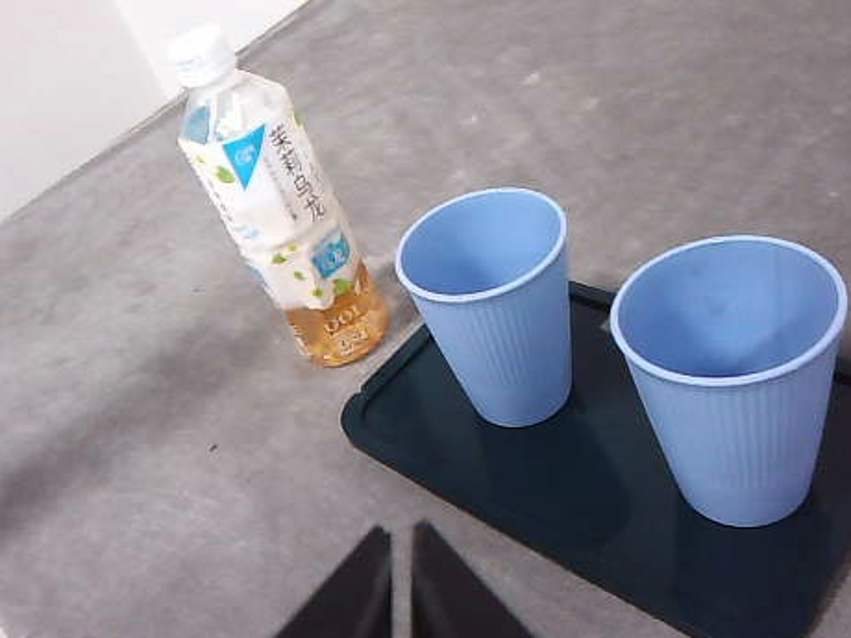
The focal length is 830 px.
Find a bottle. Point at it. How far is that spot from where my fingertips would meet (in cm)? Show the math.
Where the fingertips would meet: at (404, 552), depth ~ 12.3 cm
Bottle: at (245, 143), depth ~ 40.6 cm
Forward = object depth - fingertip depth = 40.6 - 12.3 = 28.3 cm
Right of the fingertips ~ -7.5 cm
Down from the fingertips ~ -13.1 cm
Total distance = sqrt(forward**2 + right**2 + down**2) = sqrt(28.3**2 + (-7.5)**2 + (-13.1)**2) = 32.1 cm
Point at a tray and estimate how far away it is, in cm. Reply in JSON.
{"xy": [578, 485], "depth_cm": 39.7}
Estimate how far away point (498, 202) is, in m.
0.410
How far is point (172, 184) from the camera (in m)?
0.765
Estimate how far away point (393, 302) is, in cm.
54.4
